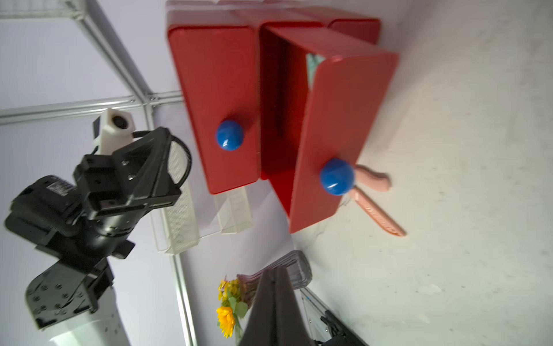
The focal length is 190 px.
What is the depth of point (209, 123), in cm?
21.5
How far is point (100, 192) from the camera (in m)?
0.224
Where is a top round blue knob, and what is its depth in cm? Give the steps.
Pixel: (229, 136)
Endpoints: (229, 120), (229, 150)
Size in the image = 150 − 120 = 30 px
Physical size ≈ 3.2 cm
Depth = focal length × physical size / size in the image = 190 × 3.2 / 30 = 20.3 cm
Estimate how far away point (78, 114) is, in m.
0.622
